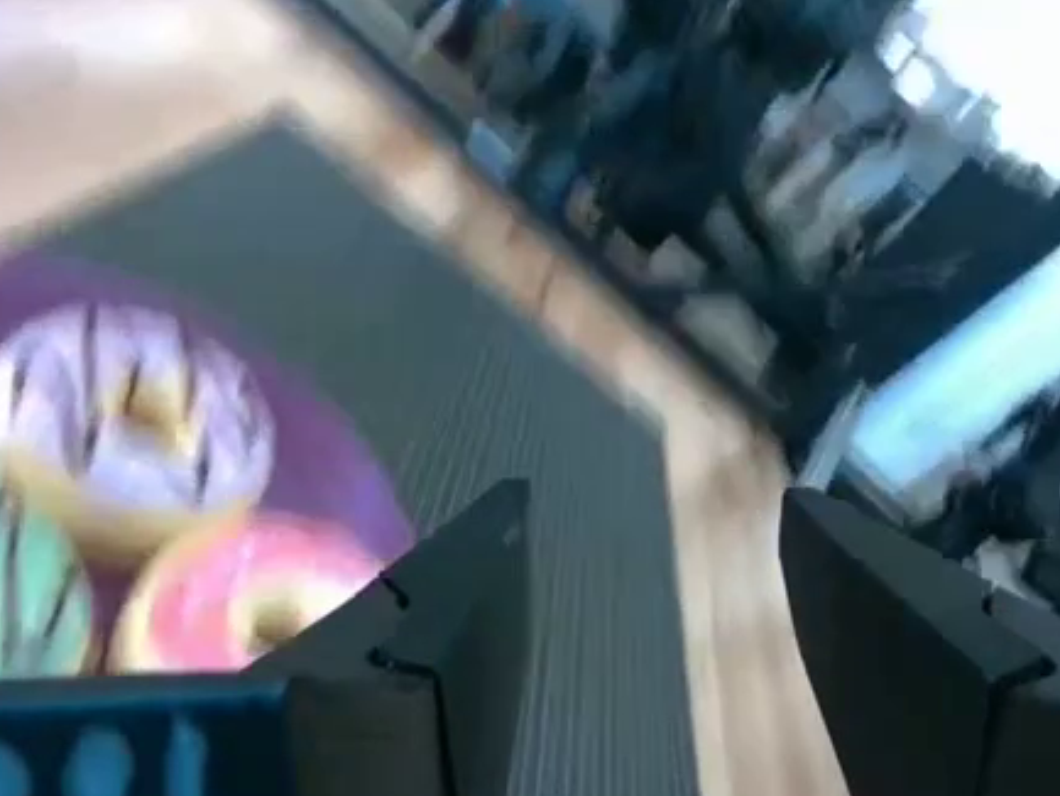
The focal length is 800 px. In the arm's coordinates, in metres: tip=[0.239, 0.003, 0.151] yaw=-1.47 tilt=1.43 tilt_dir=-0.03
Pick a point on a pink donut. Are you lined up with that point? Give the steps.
Pink donut: at (243, 581)
Spot straight below the gripper: below the picture
Gap right in the picture ≈ -0.024 m
Gap up in the picture ≈ 0.054 m
Picture right, in the arm's axes = (cos(yaw), sin(yaw)) = (cos(-1.47), sin(-1.47)) = (0.101, -0.995)
Picture up, in the arm's axes = (-sin(yaw), cos(yaw)) = (0.995, 0.101)
Move = gap right * picture right + gap up * picture up = -0.024 * (0.101, -0.995) + 0.054 * (0.995, 0.101) = (0.051, 0.029) m
Target = tip + move = (0.239, 0.003) + (0.051, 0.029) = (0.290, 0.032) m
Distance to move = sqrt(0.051^2 + 0.029^2) = 0.059 m
Lined up (within 0.02 m)? 0.059 >= 0.02, so no
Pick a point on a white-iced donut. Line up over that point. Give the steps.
White-iced donut: at (118, 412)
Spot straight below the gripper: below the picture
Gap right in the picture ≈ -0.070 m
Gap up in the picture ≈ 0.076 m
Picture right, in the arm's axes = (cos(yaw), sin(yaw)) = (cos(-1.47), sin(-1.47)) = (0.101, -0.995)
Picture up, in the arm's axes = (-sin(yaw), cos(yaw)) = (0.995, 0.101)
Move = gap right * picture right + gap up * picture up = -0.070 * (0.101, -0.995) + 0.076 * (0.995, 0.101) = (0.069, 0.077) m
Target = tip + move = (0.239, 0.003) + (0.069, 0.077) = (0.308, 0.080) m
Distance to move = sqrt(0.069^2 + 0.077^2) = 0.103 m
Already lined up (within 0.02 m)? 0.103 >= 0.02, so no
